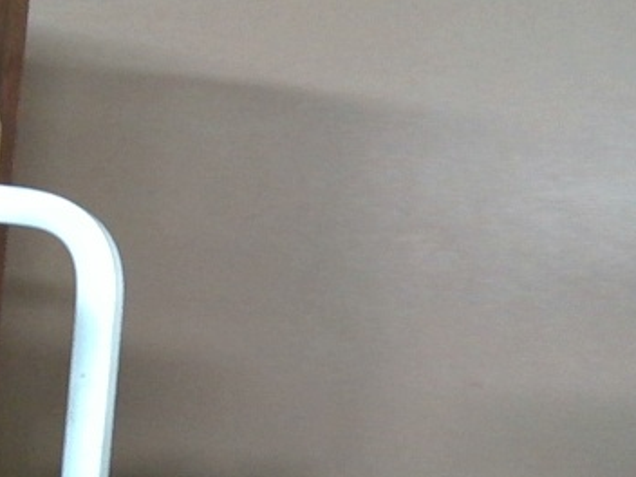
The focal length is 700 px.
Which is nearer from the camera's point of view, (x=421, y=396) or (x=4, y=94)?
(x=4, y=94)

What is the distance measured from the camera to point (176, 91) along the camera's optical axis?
0.284 meters

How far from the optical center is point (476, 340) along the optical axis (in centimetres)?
28.3

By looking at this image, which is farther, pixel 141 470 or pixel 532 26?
pixel 532 26

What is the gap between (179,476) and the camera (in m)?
0.273

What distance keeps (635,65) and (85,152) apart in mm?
226

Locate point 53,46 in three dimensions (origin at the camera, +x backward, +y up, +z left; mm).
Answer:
(-283, 76, 105)

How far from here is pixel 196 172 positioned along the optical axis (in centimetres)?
28.2

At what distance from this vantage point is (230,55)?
0.939 ft

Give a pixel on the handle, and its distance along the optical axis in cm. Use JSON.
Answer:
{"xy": [102, 396], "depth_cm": 13.2}

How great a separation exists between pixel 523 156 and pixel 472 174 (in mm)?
22

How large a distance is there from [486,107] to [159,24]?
5.34 inches

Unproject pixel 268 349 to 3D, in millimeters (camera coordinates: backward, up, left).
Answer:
(-279, -45, 20)

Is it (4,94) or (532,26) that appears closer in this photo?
(4,94)

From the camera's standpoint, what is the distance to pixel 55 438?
0.894 feet

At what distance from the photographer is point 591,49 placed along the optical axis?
0.962 ft

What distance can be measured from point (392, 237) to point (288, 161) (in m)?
0.052

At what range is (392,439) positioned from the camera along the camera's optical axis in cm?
27.8
